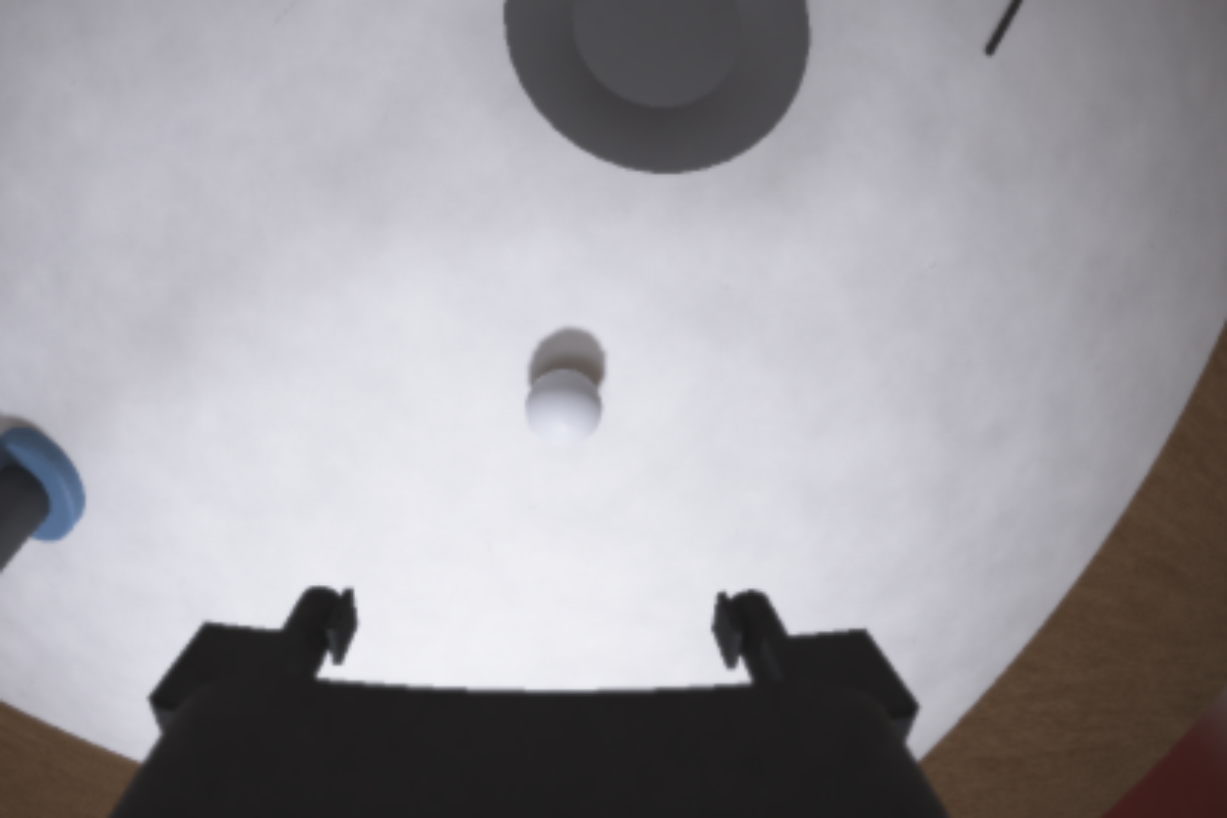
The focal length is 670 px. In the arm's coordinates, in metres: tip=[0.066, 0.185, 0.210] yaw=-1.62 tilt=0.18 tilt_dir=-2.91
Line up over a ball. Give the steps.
Ball: pixel (563, 407)
Where the gripper would land: (515, 280)
Error right in the picture ~ 0.025 m
Error up in the picture ~ -0.058 m
Picture right, in the arm's axes = (cos(yaw), sin(yaw)) = (cos(-1.62), sin(-1.62)) = (-0.049, -0.999)
Picture up, in the arm's axes = (-sin(yaw), cos(yaw)) = (0.999, -0.049)
Move = error right * picture right + error up * picture up = 0.025 * (-0.049, -0.999) + (-0.058) * (0.999, -0.049) = (-0.059, -0.022) m
Target = tip + move = (0.066, 0.185) + (-0.059, -0.022) = (0.007, 0.163) m
Distance to move = sqrt((-0.059)**2 + (-0.022)**2) = 0.063 m
Already lined up (within 0.02 m)? 0.063 >= 0.02, so no
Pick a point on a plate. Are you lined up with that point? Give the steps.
Plate: pixel (657, 25)
Where the gripper would land: (515, 280)
Error right in the picture ~ 0.072 m
Error up in the picture ~ 0.138 m
Picture right, in the arm's axes = (cos(yaw), sin(yaw)) = (cos(-1.62), sin(-1.62)) = (-0.049, -0.999)
Picture up, in the arm's axes = (-sin(yaw), cos(yaw)) = (0.999, -0.049)
Move = error right * picture right + error up * picture up = 0.072 * (-0.049, -0.999) + 0.138 * (0.999, -0.049) = (0.134, -0.079) m
Target = tip + move = (0.066, 0.185) + (0.134, -0.079) = (0.200, 0.106) m
Distance to move = sqrt(0.134**2 + (-0.079)**2) = 0.156 m
Lined up (within 0.02 m)? 0.156 >= 0.02, so no
